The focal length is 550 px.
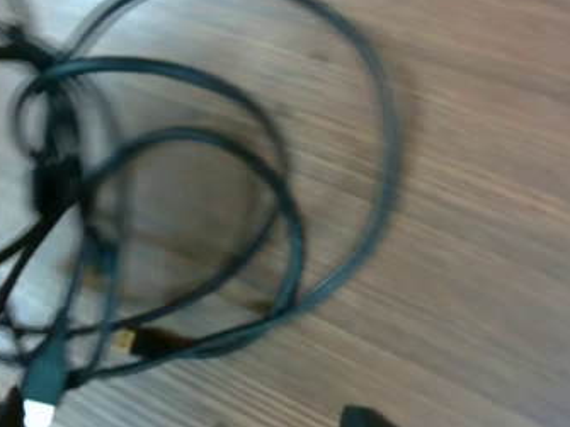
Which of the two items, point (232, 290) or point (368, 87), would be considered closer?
point (368, 87)

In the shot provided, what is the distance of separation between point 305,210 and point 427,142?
64 millimetres

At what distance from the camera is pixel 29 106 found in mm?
308

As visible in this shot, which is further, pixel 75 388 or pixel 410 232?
pixel 75 388

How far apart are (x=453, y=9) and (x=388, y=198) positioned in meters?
0.087

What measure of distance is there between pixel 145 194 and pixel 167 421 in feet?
0.436

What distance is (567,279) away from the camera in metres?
0.264

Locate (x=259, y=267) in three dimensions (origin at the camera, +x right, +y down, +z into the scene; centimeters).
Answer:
(-1.4, 2.9, 29.1)

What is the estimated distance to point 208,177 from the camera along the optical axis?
291 mm

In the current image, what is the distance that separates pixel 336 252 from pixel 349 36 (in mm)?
103

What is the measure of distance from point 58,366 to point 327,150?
0.201 metres

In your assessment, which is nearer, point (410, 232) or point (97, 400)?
point (410, 232)

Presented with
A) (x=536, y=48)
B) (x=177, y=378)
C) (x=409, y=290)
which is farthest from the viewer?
(x=177, y=378)

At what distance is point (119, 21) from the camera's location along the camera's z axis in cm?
29.2

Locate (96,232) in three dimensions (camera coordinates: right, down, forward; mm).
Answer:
(-110, 11, 309)

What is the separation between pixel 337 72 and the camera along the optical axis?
0.273m

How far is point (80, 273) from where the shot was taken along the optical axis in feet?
1.026

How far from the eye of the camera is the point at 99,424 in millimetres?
323

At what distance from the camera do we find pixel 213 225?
0.294 m

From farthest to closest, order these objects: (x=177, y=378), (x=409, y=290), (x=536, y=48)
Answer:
(x=177, y=378) > (x=409, y=290) > (x=536, y=48)

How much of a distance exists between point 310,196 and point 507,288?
0.098 m

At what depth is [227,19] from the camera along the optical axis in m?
0.281

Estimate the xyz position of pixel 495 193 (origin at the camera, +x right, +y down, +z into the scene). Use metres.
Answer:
(0.092, -0.009, 0.266)
